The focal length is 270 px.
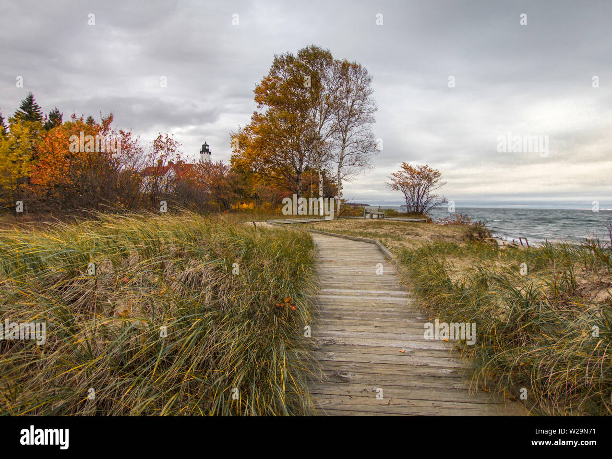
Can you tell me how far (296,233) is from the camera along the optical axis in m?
9.32

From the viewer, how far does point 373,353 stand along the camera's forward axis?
11.0ft

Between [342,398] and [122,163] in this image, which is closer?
[342,398]

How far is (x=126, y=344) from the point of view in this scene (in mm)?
2452

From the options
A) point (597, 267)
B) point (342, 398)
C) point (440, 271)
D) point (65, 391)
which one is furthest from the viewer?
point (440, 271)

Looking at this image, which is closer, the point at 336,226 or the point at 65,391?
the point at 65,391

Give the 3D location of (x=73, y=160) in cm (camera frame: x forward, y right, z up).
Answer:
(894, -777, 232)

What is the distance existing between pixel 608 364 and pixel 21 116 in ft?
217

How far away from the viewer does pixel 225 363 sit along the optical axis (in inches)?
95.8

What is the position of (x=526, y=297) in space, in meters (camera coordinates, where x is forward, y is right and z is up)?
(3.14, 2.63, -0.81)

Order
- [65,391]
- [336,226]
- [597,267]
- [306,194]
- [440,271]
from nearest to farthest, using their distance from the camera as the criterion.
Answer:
[65,391] → [597,267] → [440,271] → [336,226] → [306,194]

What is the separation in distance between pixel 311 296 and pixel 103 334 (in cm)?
317

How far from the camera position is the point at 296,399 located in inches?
96.1

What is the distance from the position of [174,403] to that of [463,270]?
4716 millimetres

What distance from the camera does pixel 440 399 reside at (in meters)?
2.56

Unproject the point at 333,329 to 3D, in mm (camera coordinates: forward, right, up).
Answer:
(3911, 406, -1474)

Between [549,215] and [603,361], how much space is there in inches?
2219

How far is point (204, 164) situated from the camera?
1047 inches

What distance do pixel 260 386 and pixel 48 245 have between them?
363cm

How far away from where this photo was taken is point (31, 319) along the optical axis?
2.46 meters

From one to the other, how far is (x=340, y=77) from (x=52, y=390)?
22667 millimetres

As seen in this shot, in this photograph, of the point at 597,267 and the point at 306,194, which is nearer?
the point at 597,267

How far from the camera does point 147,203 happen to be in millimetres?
9621
